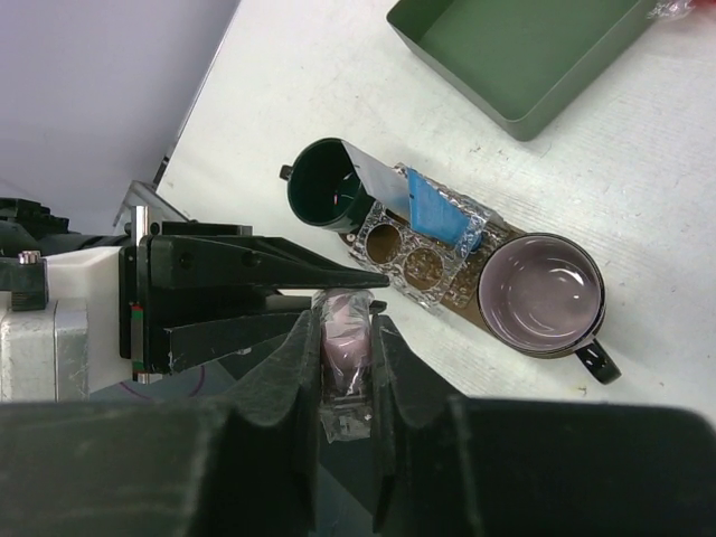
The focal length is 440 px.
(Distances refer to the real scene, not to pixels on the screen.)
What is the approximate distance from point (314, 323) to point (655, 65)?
1.452ft

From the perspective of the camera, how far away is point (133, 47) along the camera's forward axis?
0.663 metres

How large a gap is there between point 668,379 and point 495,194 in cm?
22.8

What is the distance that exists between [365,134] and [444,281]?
10.26 inches

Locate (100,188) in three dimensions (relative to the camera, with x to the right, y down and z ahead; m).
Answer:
(-0.429, -0.132, 0.733)

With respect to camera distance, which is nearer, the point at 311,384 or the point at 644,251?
the point at 311,384

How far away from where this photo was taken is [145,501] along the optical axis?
0.029m

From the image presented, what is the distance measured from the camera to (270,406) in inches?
2.83

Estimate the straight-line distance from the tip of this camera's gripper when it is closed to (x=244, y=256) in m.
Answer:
0.081

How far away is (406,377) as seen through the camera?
88 mm

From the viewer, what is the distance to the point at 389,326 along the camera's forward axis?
13.1cm

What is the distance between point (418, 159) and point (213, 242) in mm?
357

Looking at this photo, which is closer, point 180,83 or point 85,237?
point 85,237

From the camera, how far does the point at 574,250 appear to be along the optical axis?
31.3 cm

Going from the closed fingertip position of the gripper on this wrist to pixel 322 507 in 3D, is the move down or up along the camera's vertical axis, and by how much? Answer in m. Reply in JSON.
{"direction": "down", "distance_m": 0.266}

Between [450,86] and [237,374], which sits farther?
[237,374]

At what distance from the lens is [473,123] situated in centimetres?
47.9

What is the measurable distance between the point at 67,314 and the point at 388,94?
473mm

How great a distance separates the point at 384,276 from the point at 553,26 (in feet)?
1.226

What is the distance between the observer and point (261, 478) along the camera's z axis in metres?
0.053

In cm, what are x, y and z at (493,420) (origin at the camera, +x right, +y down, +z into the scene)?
(1.0, 1.1, 3.2)

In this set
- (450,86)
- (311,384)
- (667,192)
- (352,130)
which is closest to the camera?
(311,384)

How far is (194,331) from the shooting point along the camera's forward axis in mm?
193

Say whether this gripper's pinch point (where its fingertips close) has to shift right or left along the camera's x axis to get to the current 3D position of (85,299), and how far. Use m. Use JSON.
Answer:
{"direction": "left", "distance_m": 0.100}

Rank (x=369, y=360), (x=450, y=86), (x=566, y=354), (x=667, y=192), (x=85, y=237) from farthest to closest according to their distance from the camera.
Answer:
1. (x=450, y=86)
2. (x=667, y=192)
3. (x=566, y=354)
4. (x=85, y=237)
5. (x=369, y=360)

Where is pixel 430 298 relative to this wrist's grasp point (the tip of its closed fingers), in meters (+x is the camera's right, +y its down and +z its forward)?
(0.065, 0.007, 0.219)

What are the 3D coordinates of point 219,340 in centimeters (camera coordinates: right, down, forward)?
(-6.3, 3.4, 20.4)
